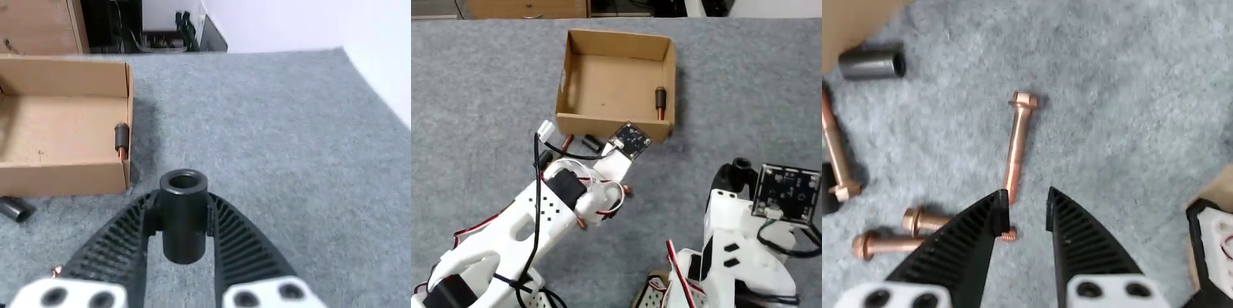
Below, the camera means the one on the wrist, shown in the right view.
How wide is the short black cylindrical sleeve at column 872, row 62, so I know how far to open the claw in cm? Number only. 1.8
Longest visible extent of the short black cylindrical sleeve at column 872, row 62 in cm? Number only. 4.1
